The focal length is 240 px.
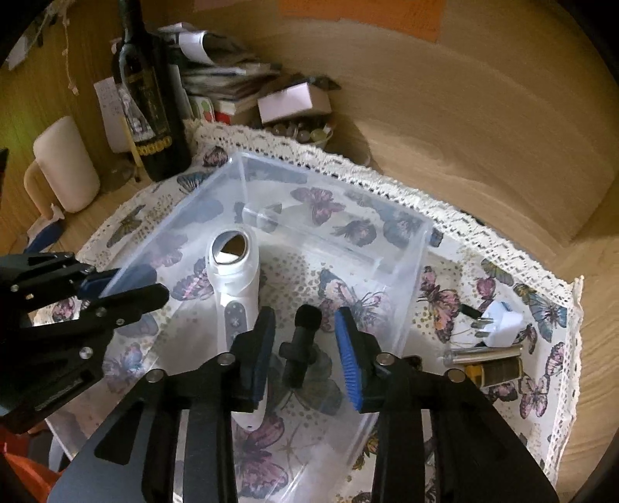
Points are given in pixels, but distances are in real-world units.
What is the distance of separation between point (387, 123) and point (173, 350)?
0.344m

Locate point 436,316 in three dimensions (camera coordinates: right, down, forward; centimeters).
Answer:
(11.8, 5.3, 18.4)

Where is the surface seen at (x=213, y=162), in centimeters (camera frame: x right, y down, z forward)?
(-11.8, -12.5, 28.2)

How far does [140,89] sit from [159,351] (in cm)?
27.5

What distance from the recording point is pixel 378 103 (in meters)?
0.250

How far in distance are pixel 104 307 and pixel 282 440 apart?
138 millimetres

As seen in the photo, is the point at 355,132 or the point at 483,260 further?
the point at 355,132

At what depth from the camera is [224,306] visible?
0.157 metres

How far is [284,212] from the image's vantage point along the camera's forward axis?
8.27 inches

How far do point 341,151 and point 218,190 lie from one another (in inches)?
8.44

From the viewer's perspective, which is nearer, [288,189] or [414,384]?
[414,384]

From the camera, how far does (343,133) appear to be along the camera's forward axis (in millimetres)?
305

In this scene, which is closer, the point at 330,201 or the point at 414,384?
the point at 414,384

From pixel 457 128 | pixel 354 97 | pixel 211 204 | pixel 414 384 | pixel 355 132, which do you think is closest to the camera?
pixel 414 384

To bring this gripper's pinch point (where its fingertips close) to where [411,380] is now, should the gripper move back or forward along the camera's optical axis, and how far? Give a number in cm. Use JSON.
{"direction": "back", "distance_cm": 6.4}

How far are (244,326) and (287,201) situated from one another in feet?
0.350

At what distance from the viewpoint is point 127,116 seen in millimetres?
194

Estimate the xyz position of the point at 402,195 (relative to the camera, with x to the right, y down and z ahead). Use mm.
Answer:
(111, -69, 244)

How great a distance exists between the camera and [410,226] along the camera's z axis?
15.4cm

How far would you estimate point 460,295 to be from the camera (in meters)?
0.196

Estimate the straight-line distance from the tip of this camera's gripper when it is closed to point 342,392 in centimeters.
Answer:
6.8

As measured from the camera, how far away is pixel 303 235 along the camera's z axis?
22.5 cm

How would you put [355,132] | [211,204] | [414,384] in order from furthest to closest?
[355,132]
[211,204]
[414,384]

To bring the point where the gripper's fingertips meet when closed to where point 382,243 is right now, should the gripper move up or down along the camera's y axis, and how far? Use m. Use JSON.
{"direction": "up", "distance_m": 0.047}

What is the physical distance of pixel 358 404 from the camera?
0.066 metres

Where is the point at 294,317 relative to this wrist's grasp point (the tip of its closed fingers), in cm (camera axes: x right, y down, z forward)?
(-0.8, 0.9, 5.0)

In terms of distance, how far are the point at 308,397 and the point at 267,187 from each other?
0.167 meters
